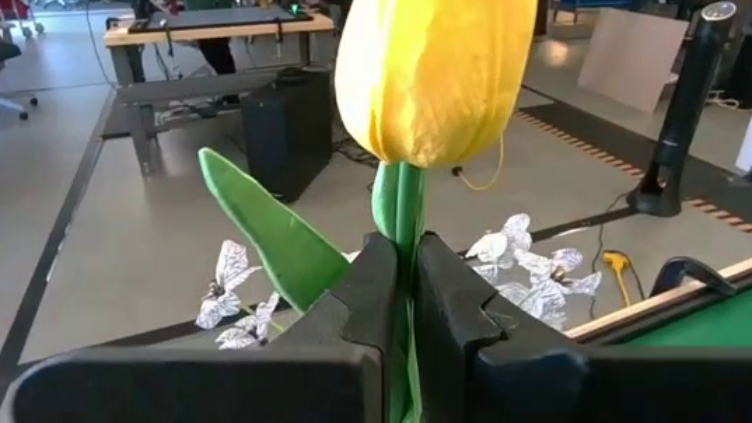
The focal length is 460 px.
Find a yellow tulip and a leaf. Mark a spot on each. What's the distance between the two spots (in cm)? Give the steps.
Yellow tulip: pixel (439, 30), depth ≈ 8.7 cm
Leaf: pixel (304, 262), depth ≈ 11.2 cm
Offset in the image plane ≈ 5.7 cm
Depth offset = 11.2 - 8.7 = 2.5 cm
Distance = √(offset in the image plane² + depth offset²) = √(5.7² + 2.5²) = 6.2 cm
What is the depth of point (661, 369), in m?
0.035
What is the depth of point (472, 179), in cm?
265.7
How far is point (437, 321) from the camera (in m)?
0.072
